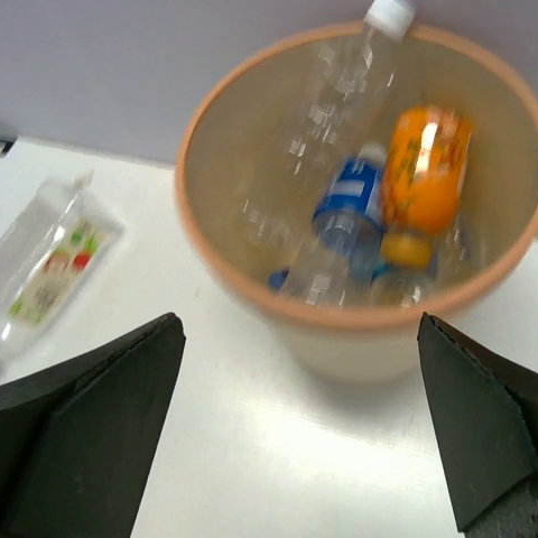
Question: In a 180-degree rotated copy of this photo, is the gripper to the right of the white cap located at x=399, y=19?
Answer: yes

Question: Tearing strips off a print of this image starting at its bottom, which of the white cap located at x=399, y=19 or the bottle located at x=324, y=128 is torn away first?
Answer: the bottle

